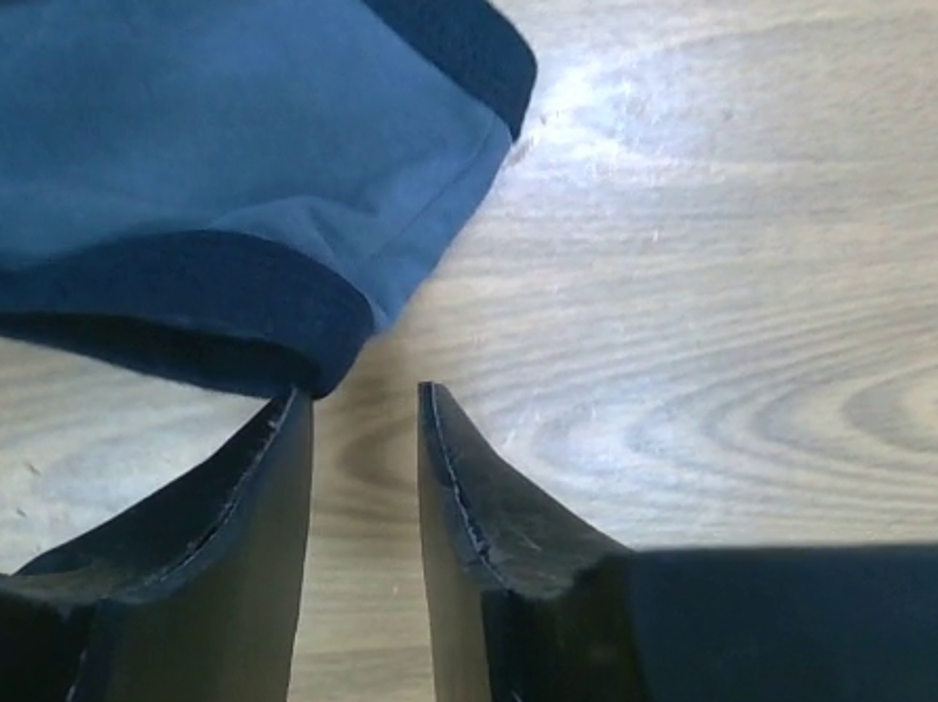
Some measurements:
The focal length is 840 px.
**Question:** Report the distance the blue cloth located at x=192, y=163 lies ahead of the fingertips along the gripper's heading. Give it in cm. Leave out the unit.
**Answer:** 4.8

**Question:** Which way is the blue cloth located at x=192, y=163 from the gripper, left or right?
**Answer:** left

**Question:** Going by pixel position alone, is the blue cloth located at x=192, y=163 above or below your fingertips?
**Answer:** above

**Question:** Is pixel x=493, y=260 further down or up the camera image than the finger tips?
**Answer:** up

